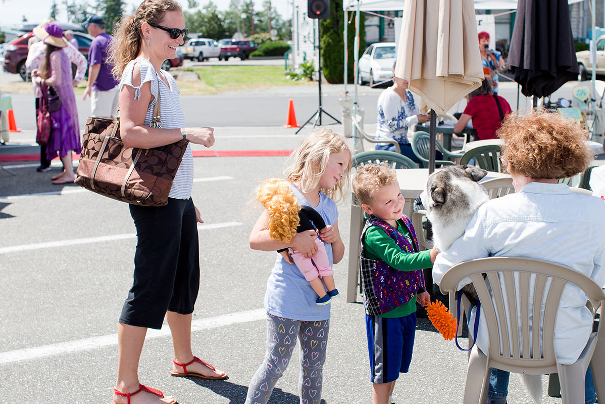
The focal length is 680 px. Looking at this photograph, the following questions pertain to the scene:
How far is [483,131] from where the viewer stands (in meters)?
7.14

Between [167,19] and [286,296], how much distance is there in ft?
4.77

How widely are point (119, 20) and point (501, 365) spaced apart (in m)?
2.46

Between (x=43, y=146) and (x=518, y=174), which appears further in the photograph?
(x=43, y=146)

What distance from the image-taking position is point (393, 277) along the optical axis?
2958 mm

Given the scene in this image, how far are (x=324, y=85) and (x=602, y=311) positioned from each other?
82.3ft

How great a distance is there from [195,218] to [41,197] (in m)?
5.46

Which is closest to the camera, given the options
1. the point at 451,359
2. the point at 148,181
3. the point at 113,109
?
the point at 148,181

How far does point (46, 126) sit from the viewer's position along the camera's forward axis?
905 centimetres

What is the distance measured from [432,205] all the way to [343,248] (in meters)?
0.42

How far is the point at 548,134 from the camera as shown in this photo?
2554 millimetres

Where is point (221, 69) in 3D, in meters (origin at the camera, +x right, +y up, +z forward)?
(-4.59, 7.55, 38.99)

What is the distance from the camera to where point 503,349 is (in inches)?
104

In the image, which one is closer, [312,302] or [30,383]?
[312,302]

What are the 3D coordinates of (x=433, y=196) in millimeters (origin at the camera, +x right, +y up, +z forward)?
(519, 20, 2661)

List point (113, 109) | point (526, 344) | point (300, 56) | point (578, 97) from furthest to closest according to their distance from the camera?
point (300, 56)
point (578, 97)
point (113, 109)
point (526, 344)

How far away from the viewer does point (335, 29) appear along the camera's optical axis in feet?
89.1

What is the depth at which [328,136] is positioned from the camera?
111 inches

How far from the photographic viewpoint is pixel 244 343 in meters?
4.13

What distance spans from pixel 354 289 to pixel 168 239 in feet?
6.04

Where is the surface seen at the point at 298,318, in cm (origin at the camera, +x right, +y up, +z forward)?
(-2, -48, 278)

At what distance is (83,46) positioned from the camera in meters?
27.3

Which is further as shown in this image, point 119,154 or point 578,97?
point 578,97
